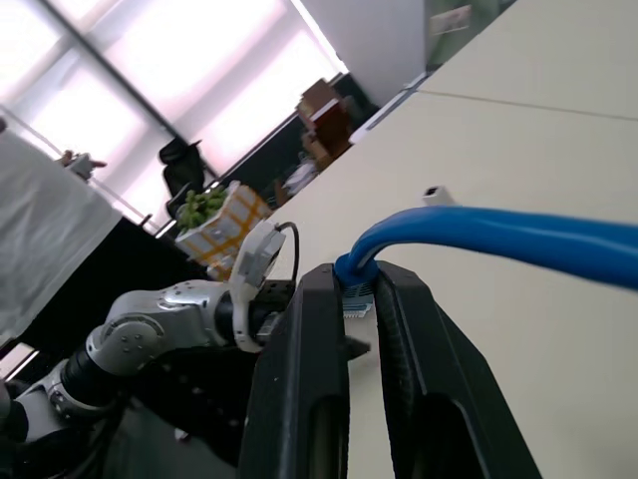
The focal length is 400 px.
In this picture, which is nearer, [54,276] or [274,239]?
[274,239]

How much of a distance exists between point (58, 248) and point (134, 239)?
15.6 cm

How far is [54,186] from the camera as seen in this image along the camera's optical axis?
2.865ft

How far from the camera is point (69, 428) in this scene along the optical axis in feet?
1.213

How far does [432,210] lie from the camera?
0.209ft

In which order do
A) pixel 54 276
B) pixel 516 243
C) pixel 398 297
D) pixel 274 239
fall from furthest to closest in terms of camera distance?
pixel 54 276 > pixel 274 239 > pixel 398 297 > pixel 516 243

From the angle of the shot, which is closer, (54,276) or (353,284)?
(353,284)

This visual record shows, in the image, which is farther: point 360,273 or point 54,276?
point 54,276

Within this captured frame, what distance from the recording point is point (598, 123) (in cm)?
33.9

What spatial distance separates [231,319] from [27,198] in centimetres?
77.2

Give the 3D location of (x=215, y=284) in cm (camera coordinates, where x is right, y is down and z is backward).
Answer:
(-9.0, 4.2, -35.9)

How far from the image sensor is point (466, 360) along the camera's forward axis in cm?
6.4

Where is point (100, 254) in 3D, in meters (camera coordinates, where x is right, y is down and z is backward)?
(-0.490, 0.036, -0.894)

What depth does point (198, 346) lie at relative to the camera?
36.4cm

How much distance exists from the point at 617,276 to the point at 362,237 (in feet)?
0.140

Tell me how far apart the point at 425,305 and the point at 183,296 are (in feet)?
1.041

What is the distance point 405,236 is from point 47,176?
1.021m

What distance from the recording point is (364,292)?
96 millimetres

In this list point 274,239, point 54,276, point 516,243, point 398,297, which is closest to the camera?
point 516,243

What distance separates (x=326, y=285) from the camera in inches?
3.14

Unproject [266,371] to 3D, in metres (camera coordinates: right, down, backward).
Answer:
(-0.008, 0.022, -0.065)

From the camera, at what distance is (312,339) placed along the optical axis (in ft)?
0.212

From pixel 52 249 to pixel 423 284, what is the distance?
0.986 m
